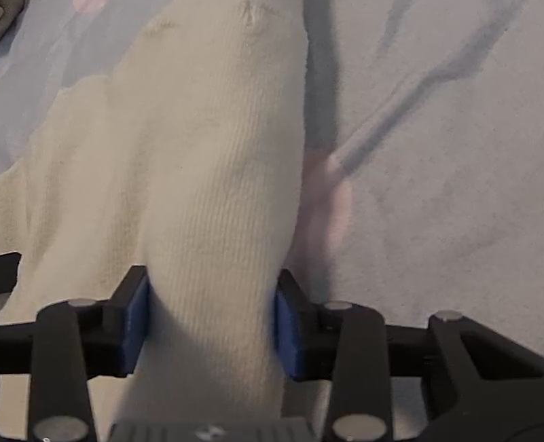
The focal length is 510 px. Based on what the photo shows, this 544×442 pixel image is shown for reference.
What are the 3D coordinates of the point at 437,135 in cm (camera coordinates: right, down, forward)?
(5.5, -2.7, 16.1)

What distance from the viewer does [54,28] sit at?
36.3 centimetres

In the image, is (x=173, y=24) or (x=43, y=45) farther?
(x=43, y=45)

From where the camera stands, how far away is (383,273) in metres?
0.16

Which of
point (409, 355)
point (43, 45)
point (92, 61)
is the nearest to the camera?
point (409, 355)

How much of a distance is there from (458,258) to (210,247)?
7.4cm

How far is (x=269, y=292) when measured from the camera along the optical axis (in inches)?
4.93

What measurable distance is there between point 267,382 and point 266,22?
10.7cm

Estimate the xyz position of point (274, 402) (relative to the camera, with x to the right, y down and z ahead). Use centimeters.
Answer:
(0.1, 4.6, 12.2)

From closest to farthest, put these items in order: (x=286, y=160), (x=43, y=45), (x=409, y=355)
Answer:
(x=409, y=355), (x=286, y=160), (x=43, y=45)

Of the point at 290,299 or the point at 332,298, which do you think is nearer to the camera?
the point at 290,299

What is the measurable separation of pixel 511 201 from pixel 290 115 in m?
0.07

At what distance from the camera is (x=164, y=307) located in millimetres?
124

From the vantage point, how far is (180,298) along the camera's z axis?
0.12 m

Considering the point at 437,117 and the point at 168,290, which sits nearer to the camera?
the point at 168,290

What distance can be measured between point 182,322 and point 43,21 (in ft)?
1.21

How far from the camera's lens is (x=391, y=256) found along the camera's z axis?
0.16 metres

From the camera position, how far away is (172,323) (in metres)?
0.12

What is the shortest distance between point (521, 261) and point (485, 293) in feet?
0.05

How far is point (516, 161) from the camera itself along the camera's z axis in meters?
0.14

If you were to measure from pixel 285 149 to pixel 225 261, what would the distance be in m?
0.04

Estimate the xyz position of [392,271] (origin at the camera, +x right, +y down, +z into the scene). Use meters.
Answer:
(0.038, 0.016, 0.156)

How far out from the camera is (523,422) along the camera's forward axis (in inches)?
2.31
